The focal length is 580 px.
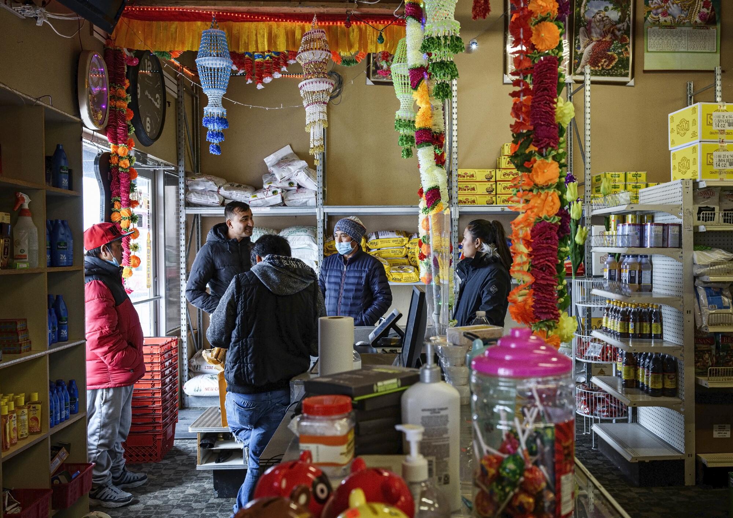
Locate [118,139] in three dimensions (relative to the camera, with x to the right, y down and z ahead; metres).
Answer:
(-1.81, -0.87, 4.21)

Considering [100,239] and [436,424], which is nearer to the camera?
[436,424]

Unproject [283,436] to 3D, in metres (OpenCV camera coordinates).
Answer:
(-0.29, 0.61, 1.98)

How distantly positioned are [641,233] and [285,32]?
303cm

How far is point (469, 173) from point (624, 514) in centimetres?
447

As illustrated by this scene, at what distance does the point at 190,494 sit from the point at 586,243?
14.2 feet

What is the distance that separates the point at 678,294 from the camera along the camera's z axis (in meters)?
4.11

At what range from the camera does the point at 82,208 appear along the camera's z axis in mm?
3305

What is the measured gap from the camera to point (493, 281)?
11.5 feet

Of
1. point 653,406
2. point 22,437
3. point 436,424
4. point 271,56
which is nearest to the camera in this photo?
point 436,424

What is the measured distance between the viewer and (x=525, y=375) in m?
1.07

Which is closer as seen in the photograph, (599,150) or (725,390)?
(725,390)

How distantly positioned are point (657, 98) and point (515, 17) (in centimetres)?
533

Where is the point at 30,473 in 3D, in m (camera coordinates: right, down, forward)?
(-1.67, 1.06, 2.87)

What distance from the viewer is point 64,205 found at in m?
3.30

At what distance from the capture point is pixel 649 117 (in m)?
6.27

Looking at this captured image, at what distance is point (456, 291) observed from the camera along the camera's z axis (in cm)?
495

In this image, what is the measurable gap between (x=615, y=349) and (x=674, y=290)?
87 centimetres

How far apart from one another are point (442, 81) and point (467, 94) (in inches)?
142

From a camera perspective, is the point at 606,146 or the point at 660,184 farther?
the point at 606,146

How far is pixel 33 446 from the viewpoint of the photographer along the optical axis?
288 centimetres

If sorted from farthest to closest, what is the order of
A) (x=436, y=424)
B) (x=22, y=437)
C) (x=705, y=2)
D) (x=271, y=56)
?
(x=705, y=2) > (x=271, y=56) > (x=22, y=437) > (x=436, y=424)

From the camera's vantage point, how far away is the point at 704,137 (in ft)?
13.4
